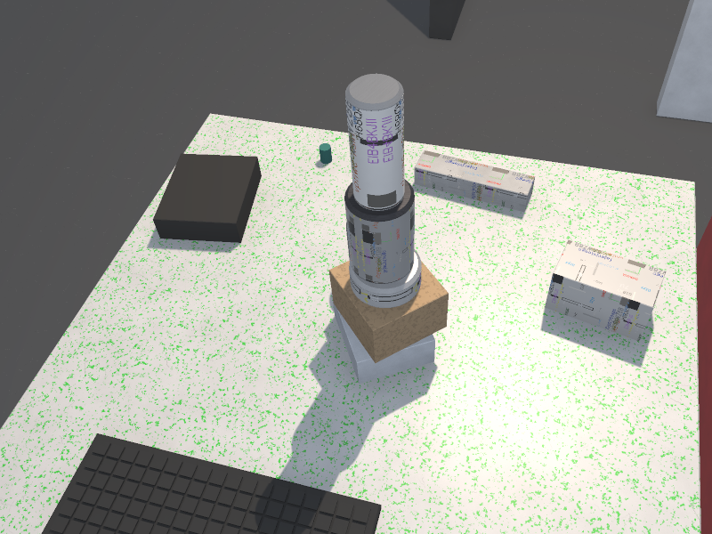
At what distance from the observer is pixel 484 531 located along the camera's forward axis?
0.770 meters

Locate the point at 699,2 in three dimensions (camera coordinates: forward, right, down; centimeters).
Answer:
(191.1, 92.9, -71.7)

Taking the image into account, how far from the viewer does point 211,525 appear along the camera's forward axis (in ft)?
2.543

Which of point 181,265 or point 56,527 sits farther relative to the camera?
point 181,265

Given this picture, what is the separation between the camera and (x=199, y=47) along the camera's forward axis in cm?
261.6

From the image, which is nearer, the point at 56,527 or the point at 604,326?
the point at 56,527

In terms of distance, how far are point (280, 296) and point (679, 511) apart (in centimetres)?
56.0

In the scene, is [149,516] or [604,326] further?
[604,326]

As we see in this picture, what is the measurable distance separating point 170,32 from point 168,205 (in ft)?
6.110

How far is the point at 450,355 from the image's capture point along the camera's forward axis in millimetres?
918

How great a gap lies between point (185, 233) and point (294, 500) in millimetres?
460

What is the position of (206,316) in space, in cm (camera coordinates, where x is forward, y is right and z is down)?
(98.3, -20.8, 6.9)

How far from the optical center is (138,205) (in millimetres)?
2087

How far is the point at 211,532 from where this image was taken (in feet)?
2.526

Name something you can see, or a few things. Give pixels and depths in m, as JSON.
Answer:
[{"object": "box", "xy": [604, 289], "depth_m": 0.881}, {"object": "can", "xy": [381, 238], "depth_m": 0.740}]

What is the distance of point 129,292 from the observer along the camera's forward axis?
3.346 ft

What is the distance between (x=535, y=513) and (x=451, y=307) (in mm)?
295

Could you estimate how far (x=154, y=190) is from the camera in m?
2.126
